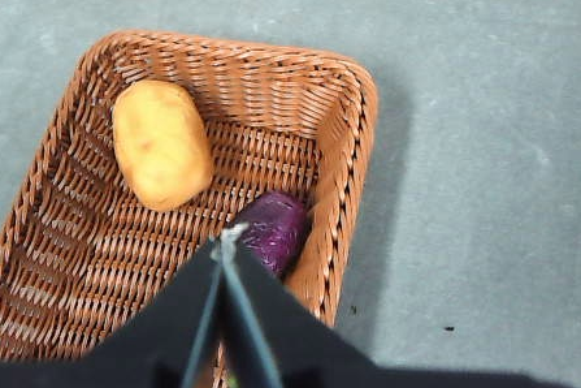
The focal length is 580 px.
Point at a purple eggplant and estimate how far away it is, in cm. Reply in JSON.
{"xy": [272, 229], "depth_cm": 32.4}
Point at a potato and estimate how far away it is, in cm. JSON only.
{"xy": [161, 143], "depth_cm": 33.9}
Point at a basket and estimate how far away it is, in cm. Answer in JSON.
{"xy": [52, 244], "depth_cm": 35.6}
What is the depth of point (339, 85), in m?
0.35
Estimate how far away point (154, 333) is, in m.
0.09
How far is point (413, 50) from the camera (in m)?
0.42
